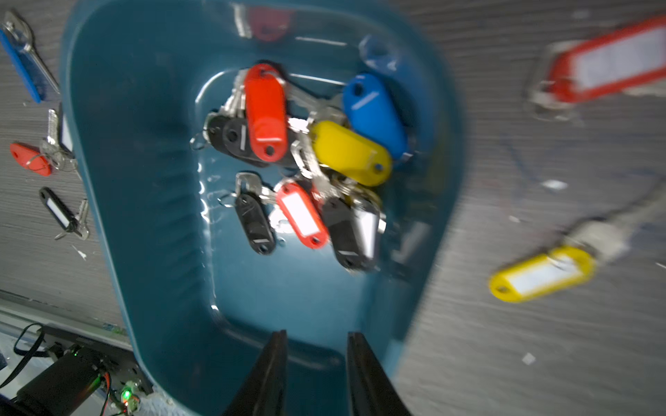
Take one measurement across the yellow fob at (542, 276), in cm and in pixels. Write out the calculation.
Real size ≈ 2.3 cm
Edges: (536, 256), (548, 293)
Size in the image = √((548 - 536)² + (293 - 256)²) = 39 px
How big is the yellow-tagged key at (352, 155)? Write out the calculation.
Real size ≈ 4.5 cm
Edges: (314, 136), (390, 174)
Size in the image = √((390 - 314)² + (174 - 136)²) = 85 px
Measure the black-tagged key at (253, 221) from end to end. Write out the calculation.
Real size ≈ 4.6 cm
Edges: (242, 193), (267, 254)
Size in the image = √((267 - 242)² + (254 - 193)²) = 66 px
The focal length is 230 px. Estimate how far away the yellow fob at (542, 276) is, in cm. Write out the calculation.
Distance from the camera = focal length · real size / size in the image = 230 · 2.3 / 39 = 13.6 cm
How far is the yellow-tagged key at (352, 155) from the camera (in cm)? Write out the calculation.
Distance from the camera = focal length · real size / size in the image = 230 · 4.5 / 85 = 12.2 cm
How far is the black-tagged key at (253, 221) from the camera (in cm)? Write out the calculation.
Distance from the camera = focal length · real size / size in the image = 230 · 4.6 / 66 = 16.0 cm
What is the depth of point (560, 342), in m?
0.147
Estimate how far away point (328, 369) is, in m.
0.200
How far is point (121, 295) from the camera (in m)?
0.138
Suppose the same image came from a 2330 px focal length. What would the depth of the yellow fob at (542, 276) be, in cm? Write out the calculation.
Distance from the camera = focal length · real size / size in the image = 2330 · 2.3 / 39 = 137.4 cm
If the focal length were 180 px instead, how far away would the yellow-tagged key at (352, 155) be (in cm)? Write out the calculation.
Distance from the camera = focal length · real size / size in the image = 180 · 4.5 / 85 = 9.5 cm
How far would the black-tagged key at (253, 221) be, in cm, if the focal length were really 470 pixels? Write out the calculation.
Distance from the camera = focal length · real size / size in the image = 470 · 4.6 / 66 = 32.8 cm
